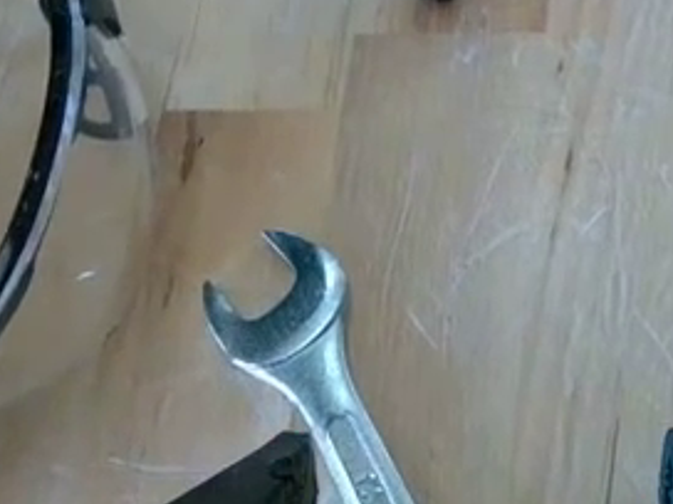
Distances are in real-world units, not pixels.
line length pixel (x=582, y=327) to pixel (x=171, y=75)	11.3cm
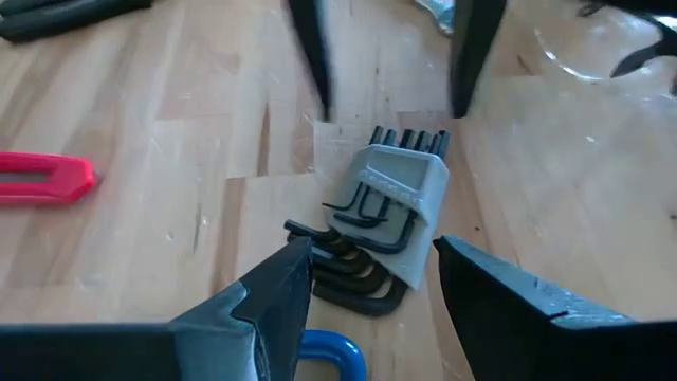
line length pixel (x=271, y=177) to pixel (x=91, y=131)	10.6cm
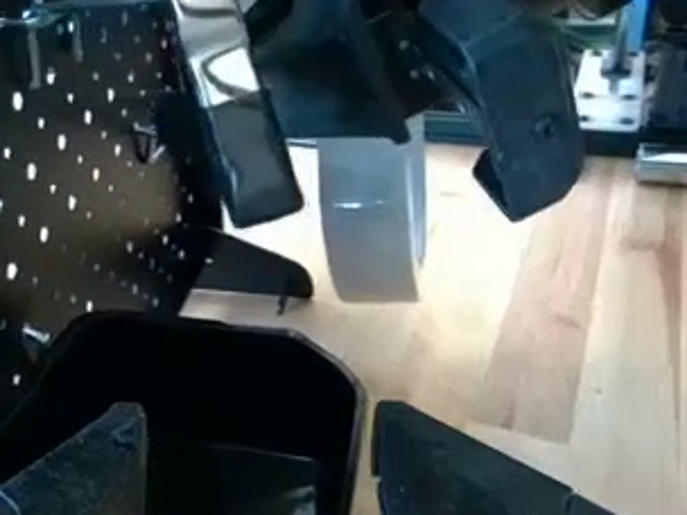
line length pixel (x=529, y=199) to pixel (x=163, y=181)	23.7cm
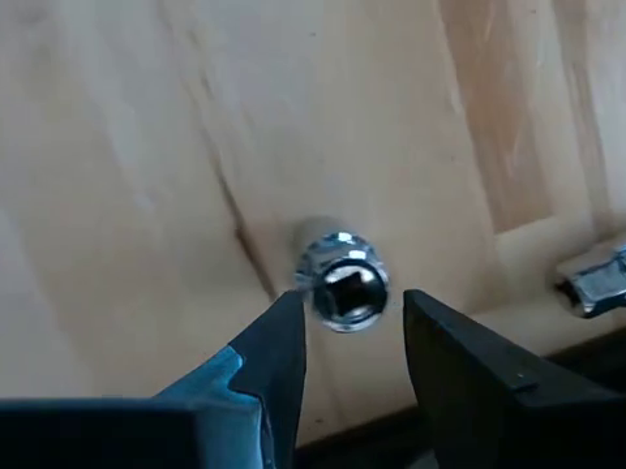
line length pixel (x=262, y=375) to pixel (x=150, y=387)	13.5cm
